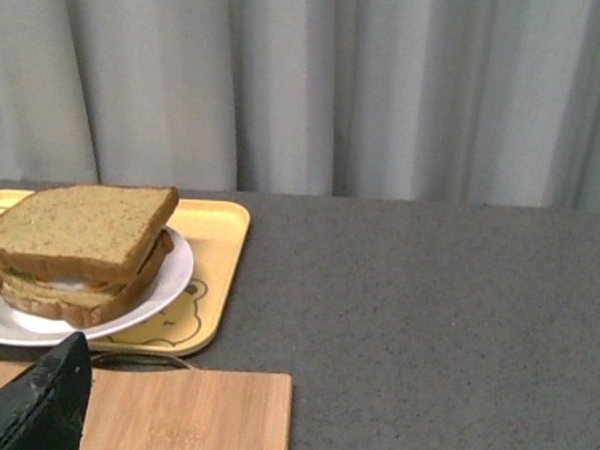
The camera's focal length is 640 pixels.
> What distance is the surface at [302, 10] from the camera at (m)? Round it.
about 0.61 m
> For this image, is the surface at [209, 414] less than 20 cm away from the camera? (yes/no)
no
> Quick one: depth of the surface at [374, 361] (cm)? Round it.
about 50 cm
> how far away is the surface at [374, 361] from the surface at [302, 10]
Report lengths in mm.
about 339 mm
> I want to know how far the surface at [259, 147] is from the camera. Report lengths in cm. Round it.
about 71 cm
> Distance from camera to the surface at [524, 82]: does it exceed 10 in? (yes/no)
yes
